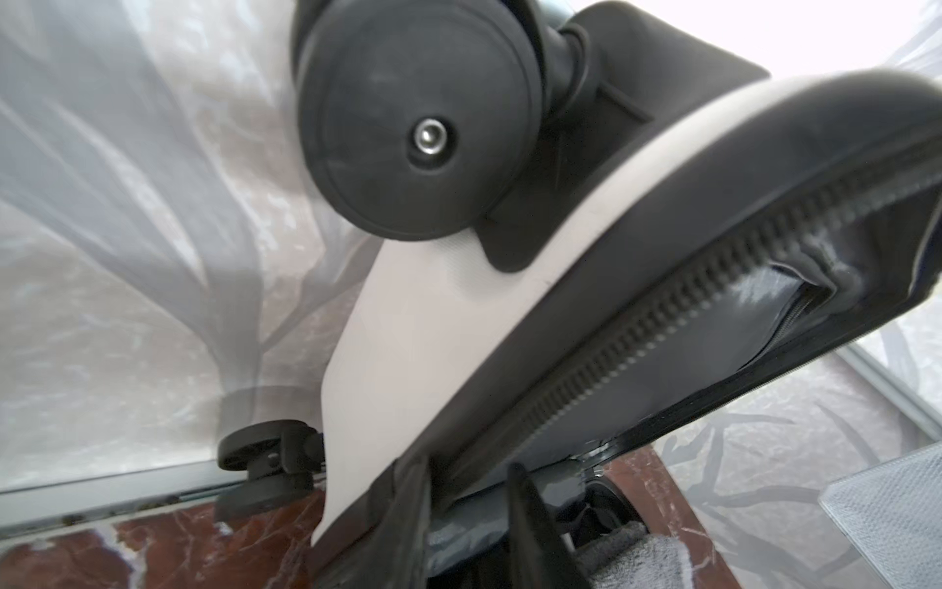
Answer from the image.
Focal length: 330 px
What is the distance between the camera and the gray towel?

303 millimetres

